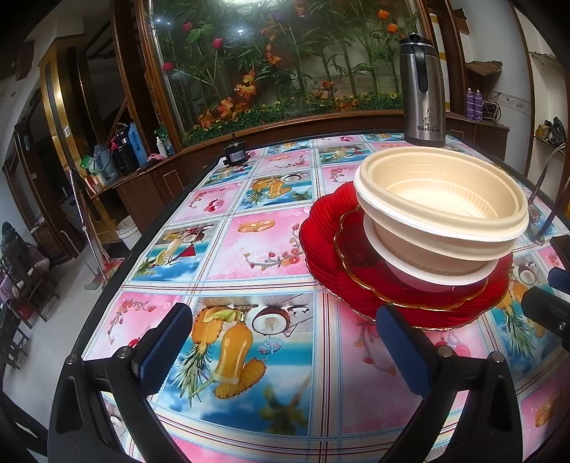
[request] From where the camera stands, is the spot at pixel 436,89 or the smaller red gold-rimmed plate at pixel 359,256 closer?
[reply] The smaller red gold-rimmed plate at pixel 359,256
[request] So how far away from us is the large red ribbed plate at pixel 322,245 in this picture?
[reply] 19.2cm
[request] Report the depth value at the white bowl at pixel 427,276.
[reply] 12.0cm
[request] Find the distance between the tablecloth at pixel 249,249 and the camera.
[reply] 26.9cm
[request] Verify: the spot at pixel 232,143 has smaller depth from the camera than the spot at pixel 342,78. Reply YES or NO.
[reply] YES
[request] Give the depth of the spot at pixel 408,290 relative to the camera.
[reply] 14.3cm
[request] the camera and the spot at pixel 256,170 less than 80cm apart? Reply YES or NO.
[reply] YES
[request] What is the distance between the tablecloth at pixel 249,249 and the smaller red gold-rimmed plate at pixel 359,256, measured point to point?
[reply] 13.7cm
